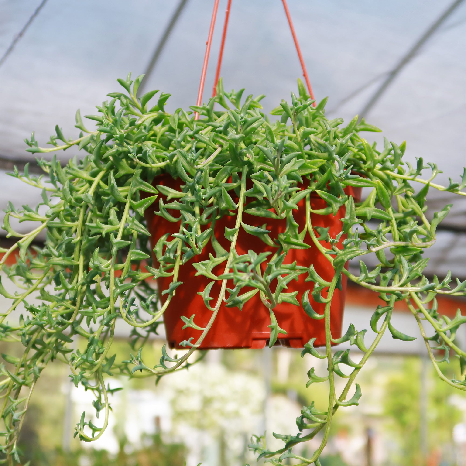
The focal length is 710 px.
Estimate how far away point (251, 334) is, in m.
0.489
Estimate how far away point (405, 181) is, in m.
0.521
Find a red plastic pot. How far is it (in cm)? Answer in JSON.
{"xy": [253, 309], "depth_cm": 49.2}
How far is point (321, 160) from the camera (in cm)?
48.1
